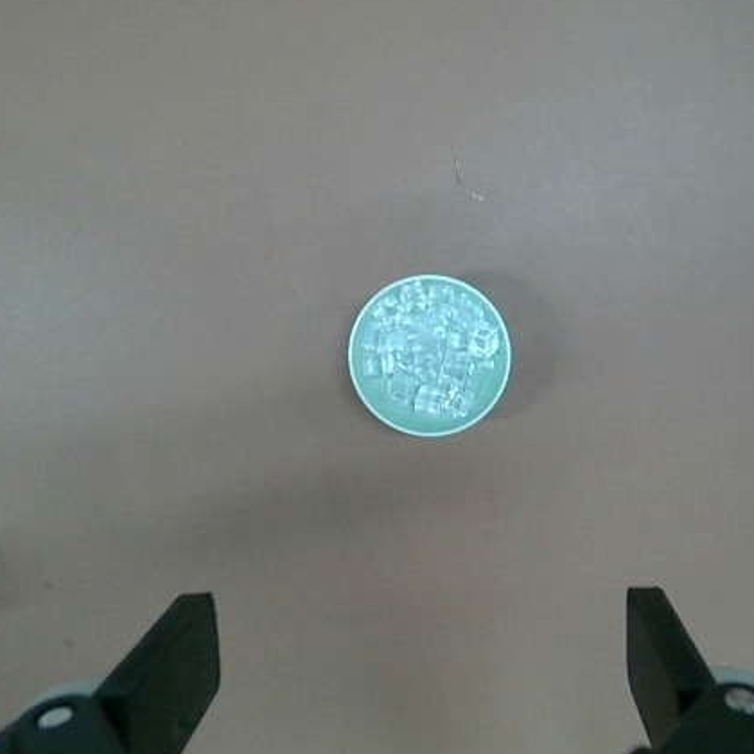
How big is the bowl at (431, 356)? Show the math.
True size ≈ 13.7 cm
Edges: (429, 275), (429, 437)
Apparent size = 437 - 275 = 162 px
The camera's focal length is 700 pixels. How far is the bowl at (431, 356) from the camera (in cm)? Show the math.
Distance = focal length × true size / apparent size = 700 × 13.7 / 162 = 59.2 cm
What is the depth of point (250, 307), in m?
0.628
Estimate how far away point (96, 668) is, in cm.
67.2
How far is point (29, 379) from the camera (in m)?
0.640
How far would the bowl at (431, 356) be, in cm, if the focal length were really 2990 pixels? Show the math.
Distance = focal length × true size / apparent size = 2990 × 13.7 / 162 = 252.9 cm
